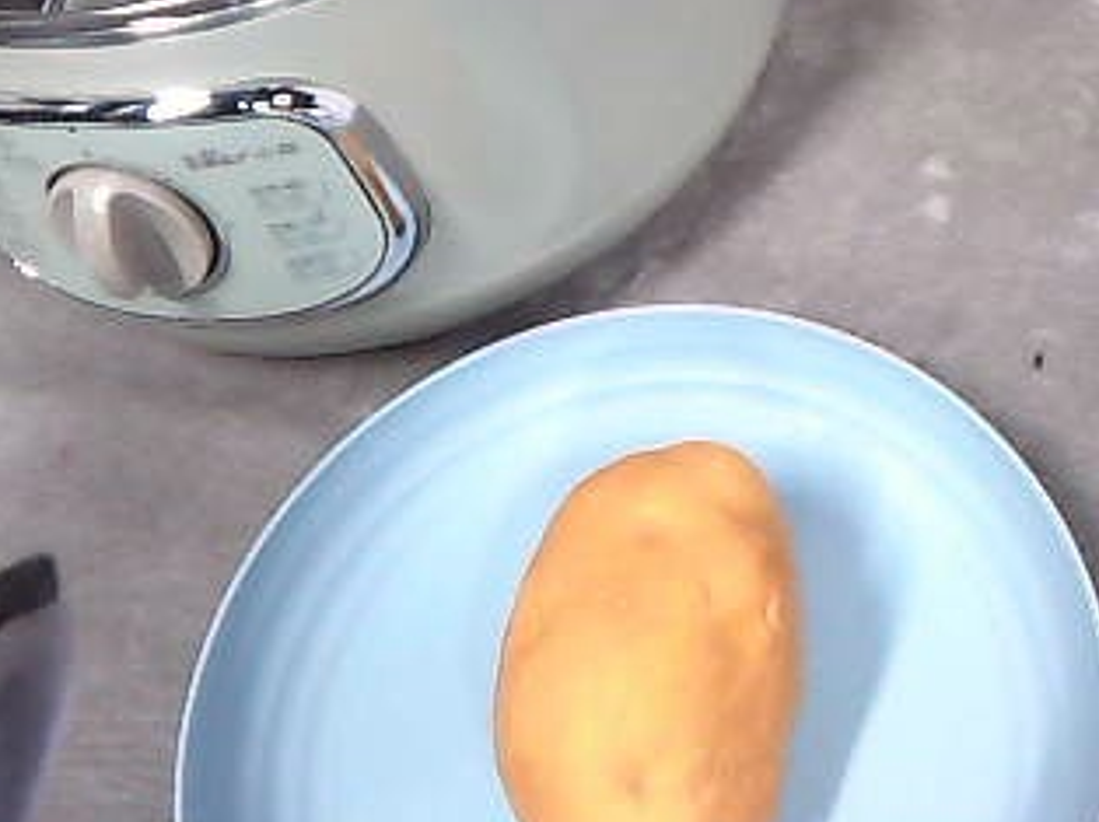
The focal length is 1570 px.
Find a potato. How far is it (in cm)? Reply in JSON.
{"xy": [649, 669], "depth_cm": 30.0}
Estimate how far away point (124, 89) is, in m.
0.340
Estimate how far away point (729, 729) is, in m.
0.304
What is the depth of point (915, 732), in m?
0.336
